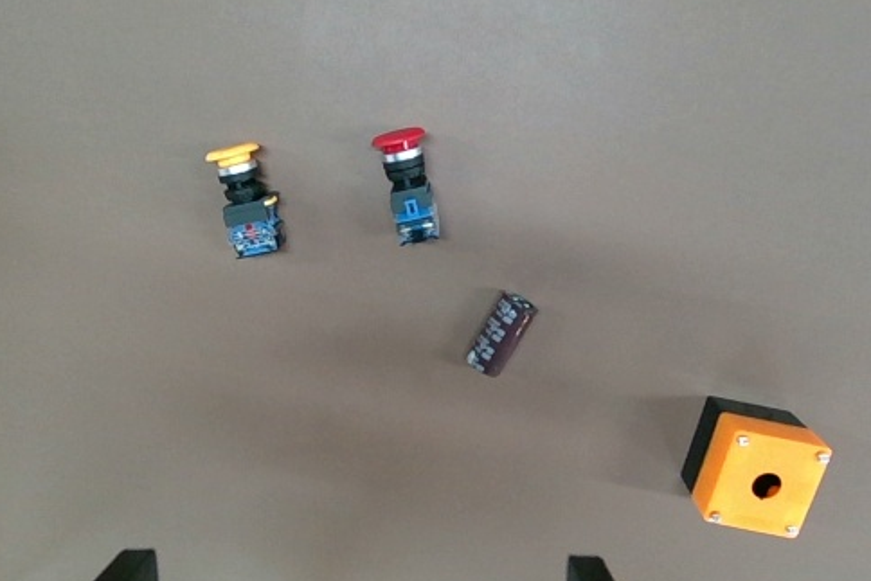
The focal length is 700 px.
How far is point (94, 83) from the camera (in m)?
0.515
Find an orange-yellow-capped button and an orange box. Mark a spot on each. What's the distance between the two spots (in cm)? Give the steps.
Orange-yellow-capped button: at (243, 200), depth ≈ 50.7 cm
Orange box: at (758, 468), depth ≈ 50.0 cm
Offset across the image ≈ 42.1 cm
Depth offset = 50.7 - 50.0 = 0.7 cm
Distance = sqrt(offset across the image^2 + depth offset^2) = sqrt(42.1^2 + 0.7^2) = 42.1 cm
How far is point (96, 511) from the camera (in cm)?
63.1
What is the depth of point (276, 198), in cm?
51.9
